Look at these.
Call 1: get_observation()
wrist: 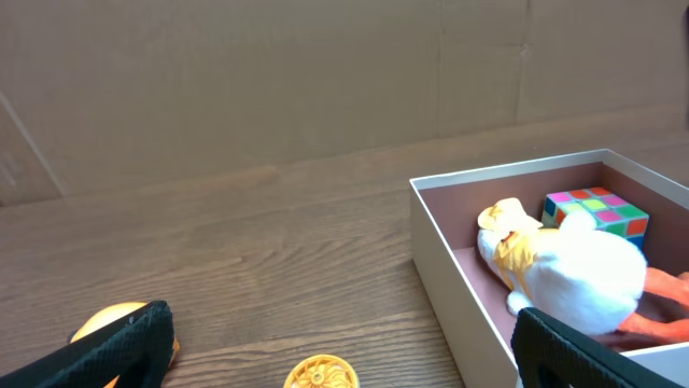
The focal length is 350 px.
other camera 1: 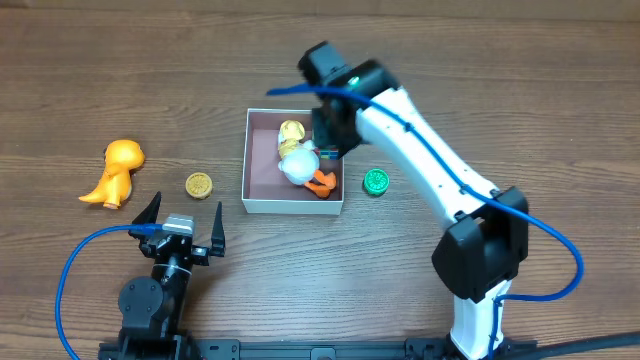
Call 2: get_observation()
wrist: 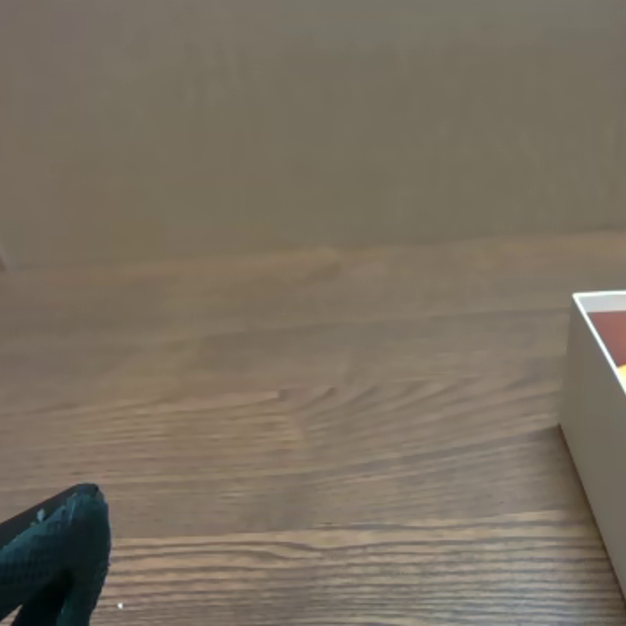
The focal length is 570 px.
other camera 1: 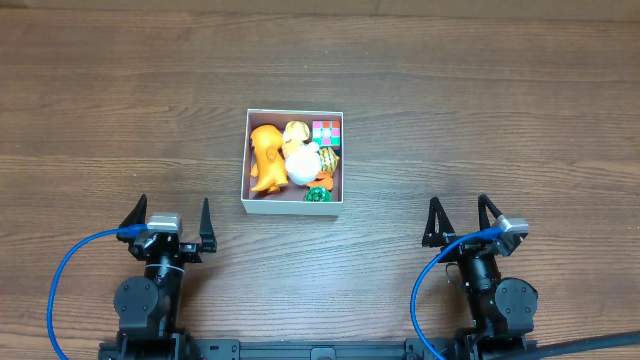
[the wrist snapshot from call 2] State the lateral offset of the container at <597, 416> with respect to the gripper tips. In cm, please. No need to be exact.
right by 10cm
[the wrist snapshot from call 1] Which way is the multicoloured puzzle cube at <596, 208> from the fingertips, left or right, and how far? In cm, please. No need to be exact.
right by 22cm
